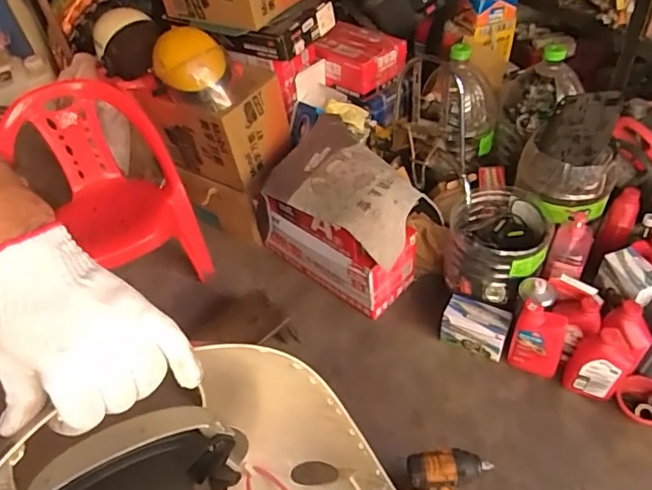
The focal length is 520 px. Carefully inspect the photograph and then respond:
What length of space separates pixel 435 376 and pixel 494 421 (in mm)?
185

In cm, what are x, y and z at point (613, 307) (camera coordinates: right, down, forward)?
(71.6, 15.6, 129.7)

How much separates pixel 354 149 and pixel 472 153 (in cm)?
41.5

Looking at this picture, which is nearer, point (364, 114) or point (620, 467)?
point (620, 467)

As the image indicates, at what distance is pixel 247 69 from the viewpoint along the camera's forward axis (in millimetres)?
1595

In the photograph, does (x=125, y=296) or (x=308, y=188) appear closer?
(x=125, y=296)

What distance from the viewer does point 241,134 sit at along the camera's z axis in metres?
1.516

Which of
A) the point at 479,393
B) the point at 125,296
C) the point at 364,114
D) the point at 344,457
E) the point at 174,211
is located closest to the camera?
the point at 125,296

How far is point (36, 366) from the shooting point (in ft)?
1.050

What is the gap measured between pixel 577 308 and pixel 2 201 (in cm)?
122.9

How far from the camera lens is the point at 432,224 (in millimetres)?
1574

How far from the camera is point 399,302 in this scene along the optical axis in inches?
61.74

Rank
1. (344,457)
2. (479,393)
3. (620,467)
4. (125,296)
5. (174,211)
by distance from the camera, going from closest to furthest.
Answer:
(125,296) → (344,457) → (620,467) → (479,393) → (174,211)

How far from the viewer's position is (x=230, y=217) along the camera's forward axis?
175.5cm

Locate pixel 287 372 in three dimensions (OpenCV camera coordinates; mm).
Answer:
(-35, 117, 480)

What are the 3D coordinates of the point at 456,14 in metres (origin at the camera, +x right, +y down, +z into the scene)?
(0.466, -0.822, 1.860)

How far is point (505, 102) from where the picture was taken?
176.1 centimetres

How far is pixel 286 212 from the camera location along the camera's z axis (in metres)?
1.544

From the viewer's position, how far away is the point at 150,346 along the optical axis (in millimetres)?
354

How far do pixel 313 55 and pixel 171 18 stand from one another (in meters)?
0.464

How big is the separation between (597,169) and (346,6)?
1007 millimetres

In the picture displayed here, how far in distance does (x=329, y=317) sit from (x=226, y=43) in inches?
35.22

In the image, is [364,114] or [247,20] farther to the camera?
[364,114]
